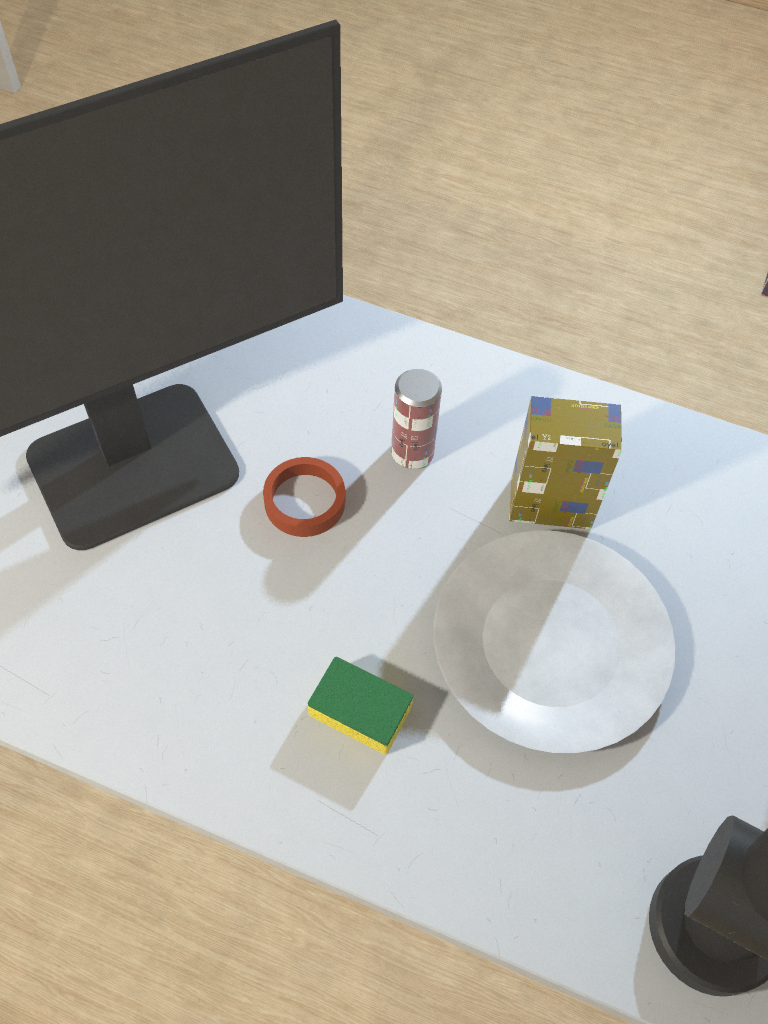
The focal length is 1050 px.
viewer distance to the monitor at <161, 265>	1.023 m
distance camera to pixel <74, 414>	1.296 m
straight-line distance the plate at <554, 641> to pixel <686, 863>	0.265 m
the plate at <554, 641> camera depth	1.152 m
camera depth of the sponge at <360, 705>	1.075 m
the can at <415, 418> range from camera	1.175 m
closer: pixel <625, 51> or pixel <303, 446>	pixel <303, 446>
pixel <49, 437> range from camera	1.266 m
